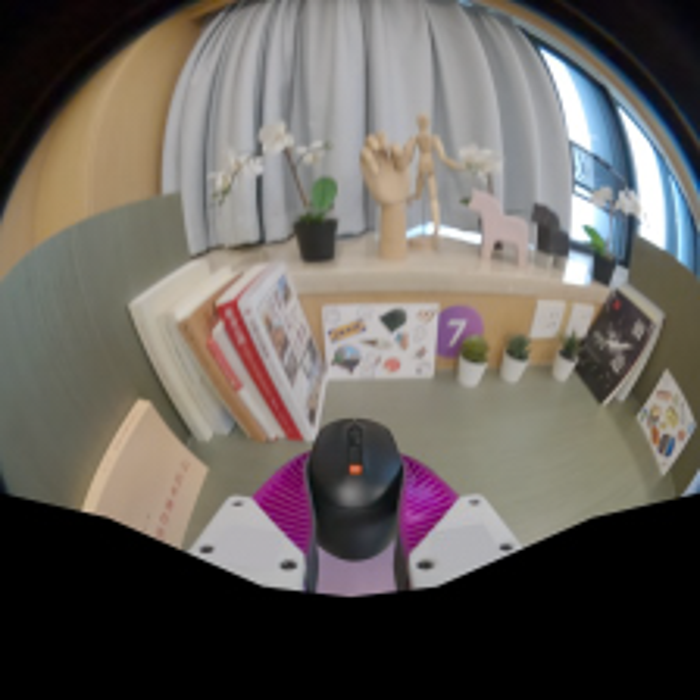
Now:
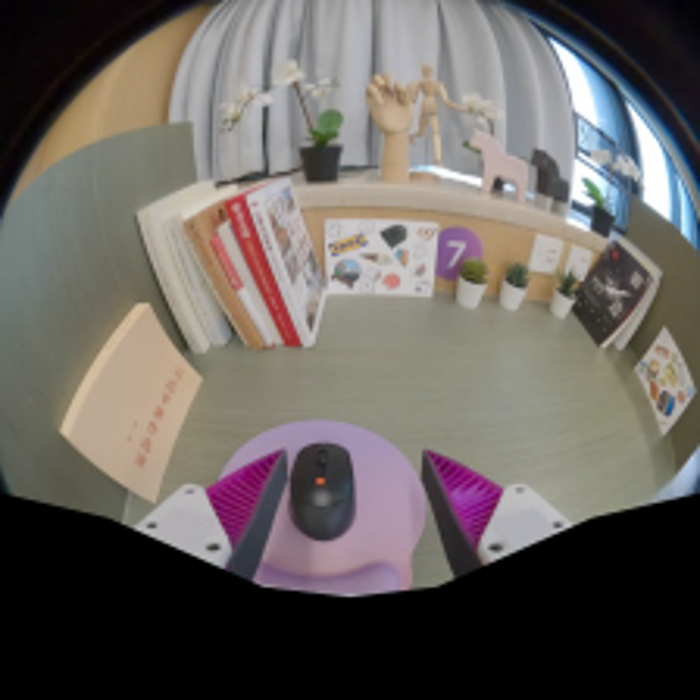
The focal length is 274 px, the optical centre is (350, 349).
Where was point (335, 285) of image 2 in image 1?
[336, 371]
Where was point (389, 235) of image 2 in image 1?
[388, 320]
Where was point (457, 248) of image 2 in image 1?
[458, 326]
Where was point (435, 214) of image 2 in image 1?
[435, 294]
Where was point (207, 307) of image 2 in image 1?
[209, 401]
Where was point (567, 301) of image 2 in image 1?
[569, 364]
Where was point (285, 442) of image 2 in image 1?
hidden
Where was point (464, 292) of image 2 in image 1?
[465, 371]
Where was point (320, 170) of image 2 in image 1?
[316, 250]
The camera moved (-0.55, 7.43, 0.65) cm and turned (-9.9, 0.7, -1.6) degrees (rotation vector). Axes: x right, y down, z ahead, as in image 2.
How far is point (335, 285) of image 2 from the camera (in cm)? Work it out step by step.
Match in image 1: (336, 371)
Lens distortion: small
Without the rotation = (336, 371) rotated by (9.9, -0.7, 1.6) degrees = (333, 323)
Shift in y = 323 - 285 = 38 px
Pixels from centre = 323 - 349 = -26 px
Depth = (focal length × move down - pixels from centre × move ahead) / shift = (274 × 7.43 - (-26) × 0.65) / 38 = (2035.82 - (-16.9)) / 38 = 2052.72 / 38 = 54.0 cm
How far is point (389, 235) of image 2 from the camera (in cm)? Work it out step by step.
Match in image 1: (388, 320)
Lens distortion: too large to triangulate
Depth by eye ≈ 47.3 cm
